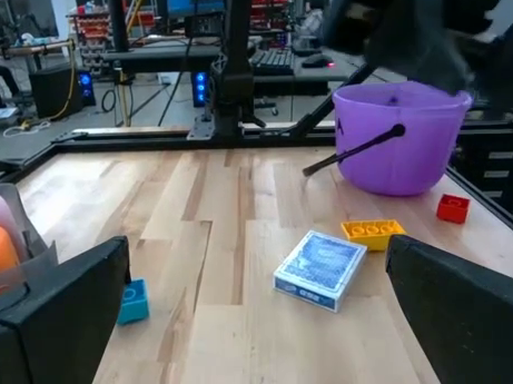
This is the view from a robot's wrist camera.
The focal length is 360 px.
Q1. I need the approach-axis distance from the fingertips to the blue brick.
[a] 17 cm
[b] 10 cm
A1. a

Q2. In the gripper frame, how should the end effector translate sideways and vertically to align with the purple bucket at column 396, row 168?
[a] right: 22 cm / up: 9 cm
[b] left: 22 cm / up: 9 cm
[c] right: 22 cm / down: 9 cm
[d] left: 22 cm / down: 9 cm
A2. c

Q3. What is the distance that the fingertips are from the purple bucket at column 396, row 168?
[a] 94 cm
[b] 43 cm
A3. b

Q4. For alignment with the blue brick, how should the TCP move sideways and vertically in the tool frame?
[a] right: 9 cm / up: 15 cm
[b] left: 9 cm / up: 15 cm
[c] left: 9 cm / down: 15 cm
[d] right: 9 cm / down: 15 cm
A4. c

